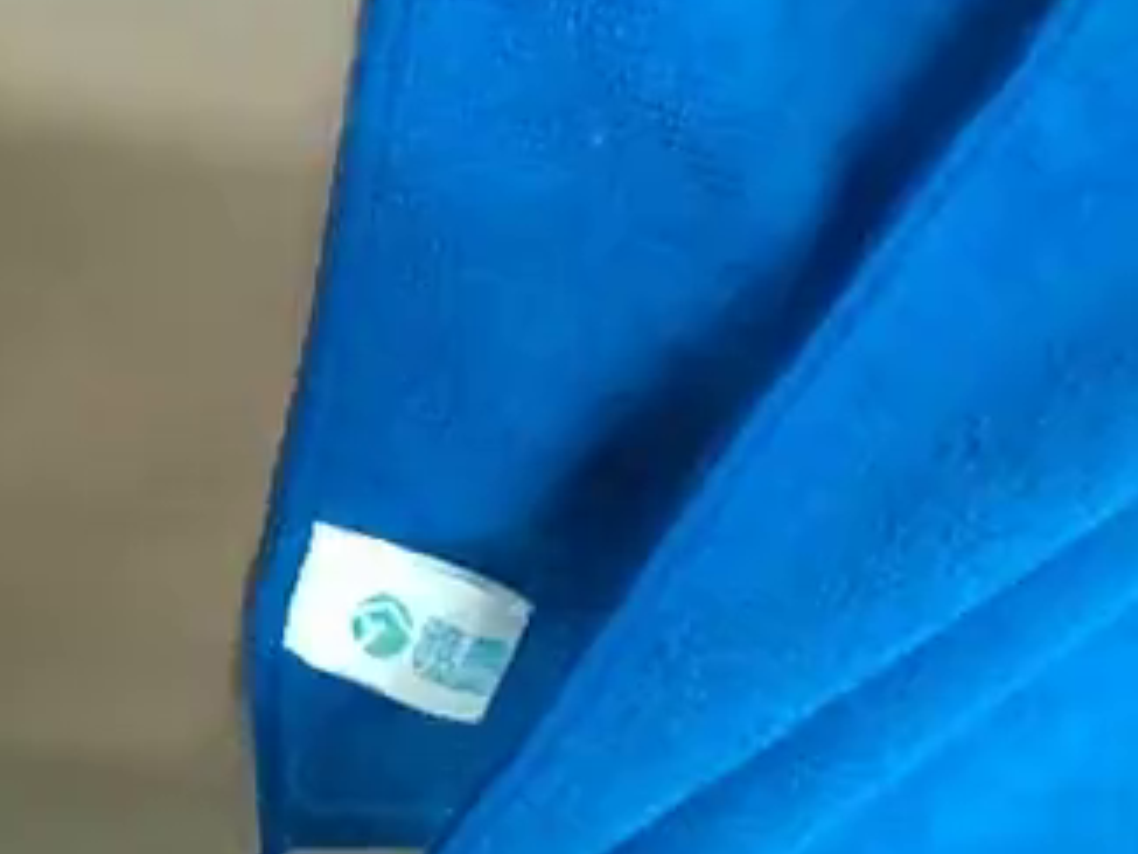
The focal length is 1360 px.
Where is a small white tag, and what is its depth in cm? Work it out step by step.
Pixel: (404, 624)
Opposite edges: (299, 583), (507, 667)
Apparent size = sqrt((507 - 299)^2 + (667 - 583)^2) = 224 px
Real size ≈ 3.4 cm
Distance from the camera = focal length * real size / apparent size = 1360 * 3.4 / 224 = 20.6 cm
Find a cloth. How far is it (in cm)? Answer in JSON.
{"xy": [933, 257], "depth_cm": 19.4}
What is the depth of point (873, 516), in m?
0.198
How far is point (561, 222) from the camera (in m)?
0.178
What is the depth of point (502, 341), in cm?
18.4
